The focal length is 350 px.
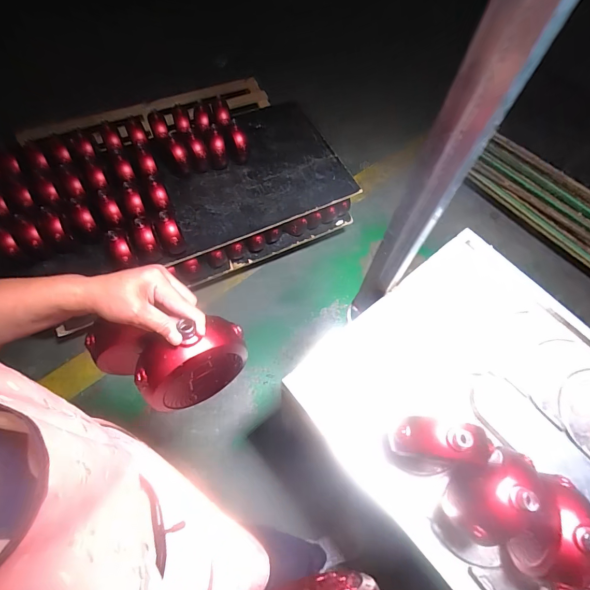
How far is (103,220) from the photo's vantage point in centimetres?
108.5

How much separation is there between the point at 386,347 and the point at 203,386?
0.38m

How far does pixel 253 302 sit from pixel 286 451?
58.8 cm

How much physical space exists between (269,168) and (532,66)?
1065 millimetres

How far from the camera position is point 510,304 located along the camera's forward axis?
71.3 centimetres

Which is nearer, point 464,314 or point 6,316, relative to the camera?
point 6,316

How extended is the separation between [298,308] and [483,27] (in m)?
1.19

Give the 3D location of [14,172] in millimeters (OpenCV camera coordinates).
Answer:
(-881, -384, 1106)

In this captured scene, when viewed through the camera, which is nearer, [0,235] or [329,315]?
[0,235]

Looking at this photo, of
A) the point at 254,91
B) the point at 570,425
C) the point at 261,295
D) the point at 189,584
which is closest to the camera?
the point at 189,584

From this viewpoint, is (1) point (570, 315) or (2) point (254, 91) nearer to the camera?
(1) point (570, 315)

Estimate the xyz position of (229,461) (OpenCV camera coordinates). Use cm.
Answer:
(-22.2, 56.1, 116.6)

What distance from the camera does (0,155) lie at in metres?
1.12

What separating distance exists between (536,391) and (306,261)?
1055 mm

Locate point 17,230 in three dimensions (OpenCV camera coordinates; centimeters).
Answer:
(-83.5, -19.5, 105.7)

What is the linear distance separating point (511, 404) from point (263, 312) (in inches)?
38.20

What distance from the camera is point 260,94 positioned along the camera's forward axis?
1721 mm

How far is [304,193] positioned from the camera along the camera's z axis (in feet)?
4.24

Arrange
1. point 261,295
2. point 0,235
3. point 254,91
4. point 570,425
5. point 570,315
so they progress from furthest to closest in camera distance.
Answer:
point 254,91, point 261,295, point 0,235, point 570,315, point 570,425

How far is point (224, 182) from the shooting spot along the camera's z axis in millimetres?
1312

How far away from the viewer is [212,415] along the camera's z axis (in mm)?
1255

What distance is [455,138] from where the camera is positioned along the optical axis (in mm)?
396

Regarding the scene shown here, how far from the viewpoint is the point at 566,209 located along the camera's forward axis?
1.42 meters
